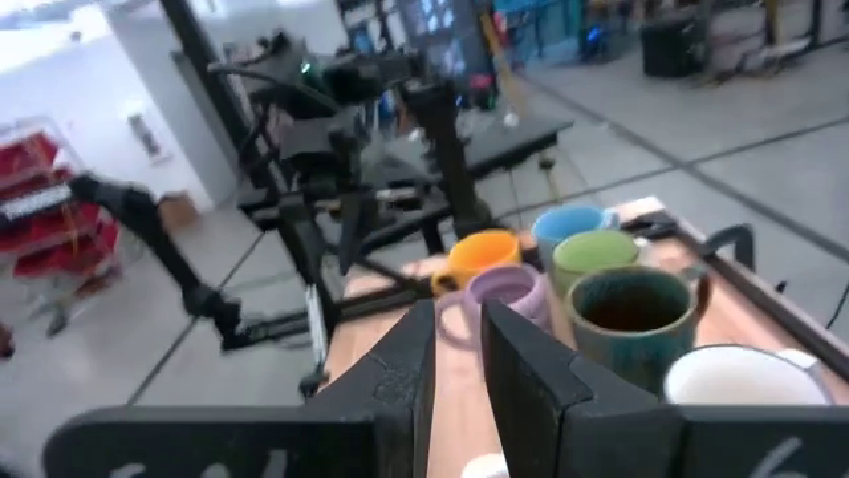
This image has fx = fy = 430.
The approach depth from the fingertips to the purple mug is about 13 inches.
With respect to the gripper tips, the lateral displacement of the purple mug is 3 inches to the right.
